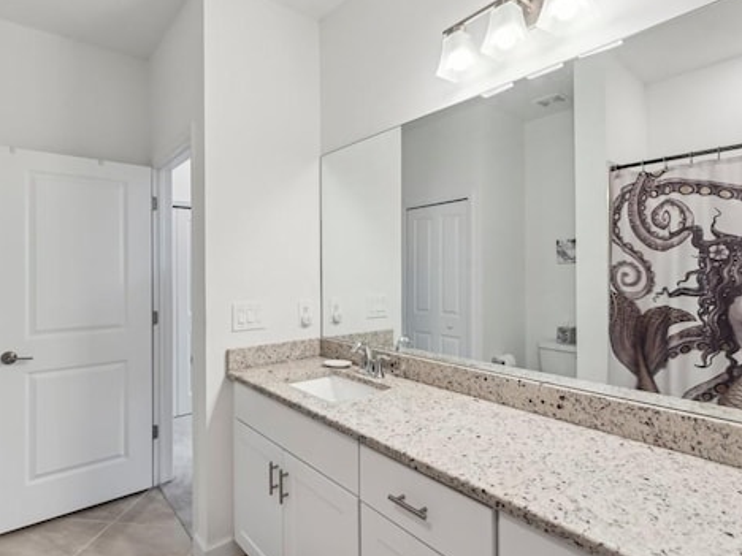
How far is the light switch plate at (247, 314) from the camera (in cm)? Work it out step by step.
Edges: (231, 316), (263, 316)
Physical size: about 15.4 cm
Size in the image = 263 - 231 = 32 px
Focal length: about 440 px
Depth = focal length * physical size / size in the image = 440 * 15.4 / 32 = 211.8 cm
